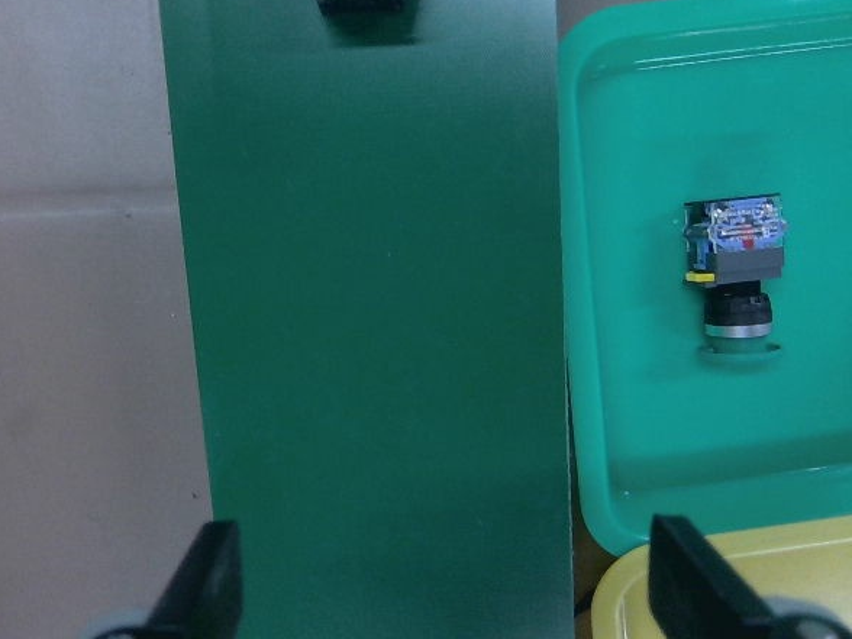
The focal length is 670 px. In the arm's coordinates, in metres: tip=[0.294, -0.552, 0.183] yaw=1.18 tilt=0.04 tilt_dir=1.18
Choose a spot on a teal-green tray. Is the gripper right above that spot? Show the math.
Teal-green tray: pixel (702, 96)
Where the gripper would land: (411, 411)
Gap right in the image ≈ 0.148 m
Gap up in the image ≈ 0.134 m
Image right, in the arm's axes = (cos(yaw), sin(yaw)) = (cos(1.18), sin(1.18)) = (0.381, 0.925)
Image up, in the arm's axes = (-sin(yaw), cos(yaw)) = (-0.925, 0.381)
Move = gap right × image right + gap up × image up = 0.148 × (0.381, 0.925) + 0.134 × (-0.925, 0.381) = (-0.068, 0.188) m
Goal = tip + move = (0.294, -0.552) + (-0.068, 0.188) = (0.226, -0.364) m
Length of the move = √((-0.068)² + 0.188²) = 0.200 m
Lined up (within 0.02 m)? 0.200 ≥ 0.02, so no
